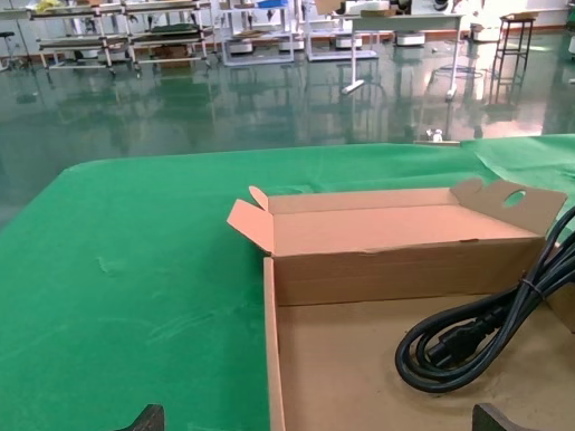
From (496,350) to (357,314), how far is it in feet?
0.38

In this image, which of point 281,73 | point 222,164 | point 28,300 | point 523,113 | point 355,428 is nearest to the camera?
point 355,428

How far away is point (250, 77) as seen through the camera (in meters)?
4.44

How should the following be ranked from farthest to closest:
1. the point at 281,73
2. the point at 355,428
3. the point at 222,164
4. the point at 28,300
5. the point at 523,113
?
1. the point at 281,73
2. the point at 523,113
3. the point at 222,164
4. the point at 28,300
5. the point at 355,428

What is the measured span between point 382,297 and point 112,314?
241 mm

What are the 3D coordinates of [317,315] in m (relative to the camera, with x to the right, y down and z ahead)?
(0.026, 0.085, 0.372)

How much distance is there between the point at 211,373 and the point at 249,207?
0.20 metres

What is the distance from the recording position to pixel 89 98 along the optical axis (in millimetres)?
4075

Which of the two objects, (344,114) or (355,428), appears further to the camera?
(344,114)

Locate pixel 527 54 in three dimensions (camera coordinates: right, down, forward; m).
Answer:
(2.364, -1.588, 4.292)

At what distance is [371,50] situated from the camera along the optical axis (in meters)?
5.07

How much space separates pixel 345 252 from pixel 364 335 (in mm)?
68

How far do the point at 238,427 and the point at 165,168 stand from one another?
51.9 centimetres

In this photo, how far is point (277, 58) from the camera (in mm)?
4905

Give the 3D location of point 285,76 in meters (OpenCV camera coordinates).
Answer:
(-0.022, -1.383, 4.400)

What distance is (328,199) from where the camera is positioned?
1.742ft

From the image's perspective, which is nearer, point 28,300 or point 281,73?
point 28,300

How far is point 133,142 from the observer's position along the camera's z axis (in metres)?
3.00

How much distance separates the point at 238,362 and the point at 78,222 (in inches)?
13.32

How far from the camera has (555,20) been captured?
5.00 m

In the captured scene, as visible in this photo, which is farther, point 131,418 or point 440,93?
point 440,93

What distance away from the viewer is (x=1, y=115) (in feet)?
12.32

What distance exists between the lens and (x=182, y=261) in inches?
18.38
